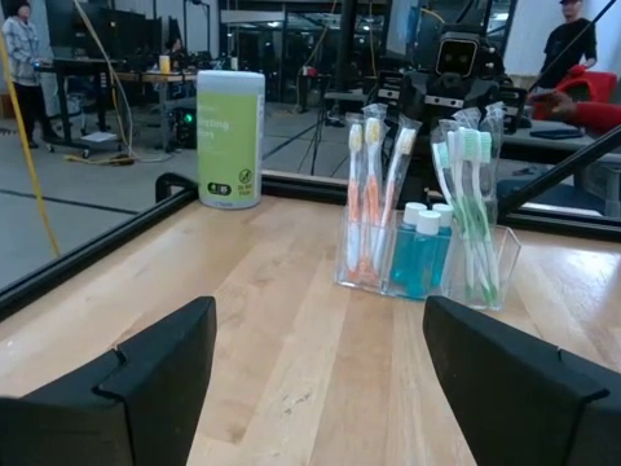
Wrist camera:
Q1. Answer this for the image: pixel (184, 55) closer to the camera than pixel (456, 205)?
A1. nope

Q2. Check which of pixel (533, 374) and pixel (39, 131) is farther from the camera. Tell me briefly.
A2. Pixel (39, 131), I'd say.

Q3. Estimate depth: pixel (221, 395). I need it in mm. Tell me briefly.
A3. 308mm or so.

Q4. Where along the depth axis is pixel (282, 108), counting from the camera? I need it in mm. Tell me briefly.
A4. The camera is 4279mm from pixel (282, 108).

